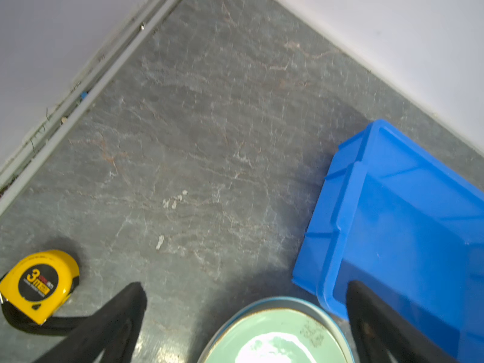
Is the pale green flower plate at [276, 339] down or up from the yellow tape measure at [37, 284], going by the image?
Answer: down
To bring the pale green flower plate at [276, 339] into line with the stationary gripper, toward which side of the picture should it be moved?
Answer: left
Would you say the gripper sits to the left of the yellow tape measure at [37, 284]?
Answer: no
